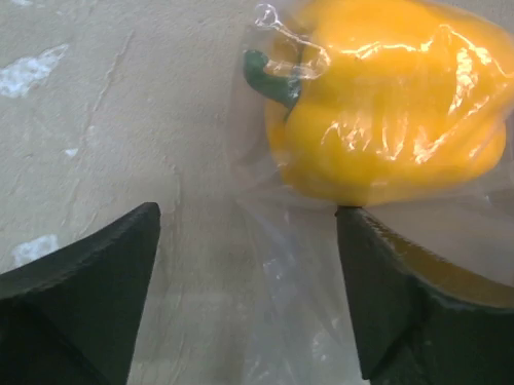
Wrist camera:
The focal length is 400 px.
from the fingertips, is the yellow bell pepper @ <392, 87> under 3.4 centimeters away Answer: No
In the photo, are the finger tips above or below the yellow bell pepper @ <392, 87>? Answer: Below
